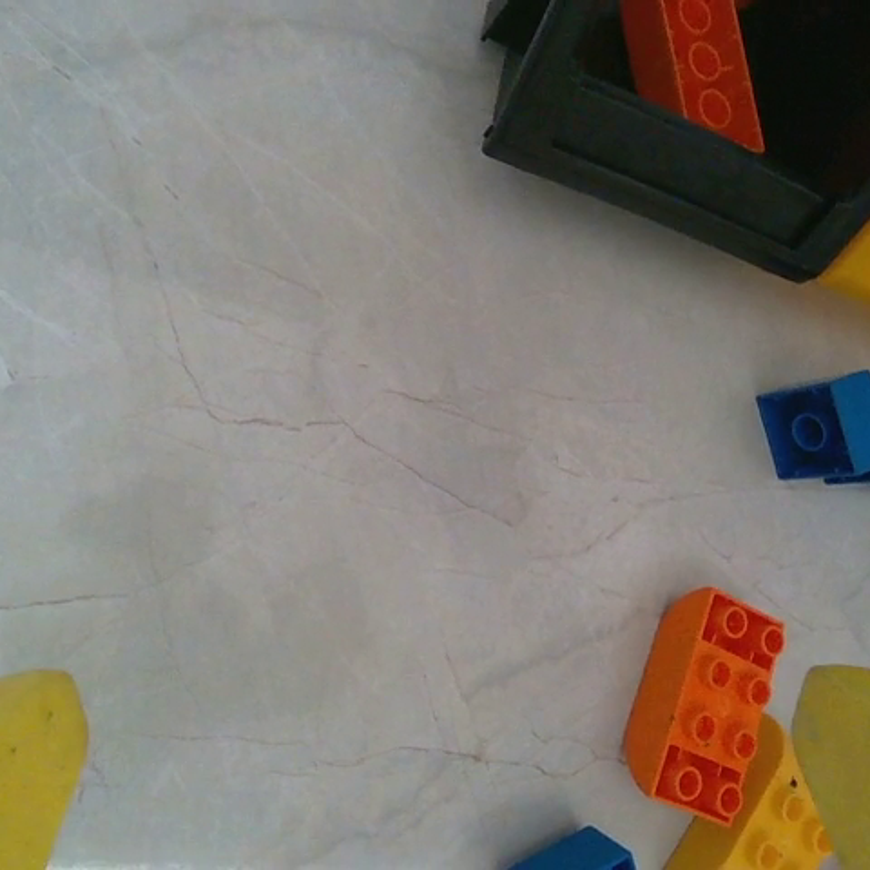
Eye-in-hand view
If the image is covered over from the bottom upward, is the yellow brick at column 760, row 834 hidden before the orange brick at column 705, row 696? yes
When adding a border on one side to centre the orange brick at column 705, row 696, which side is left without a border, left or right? left
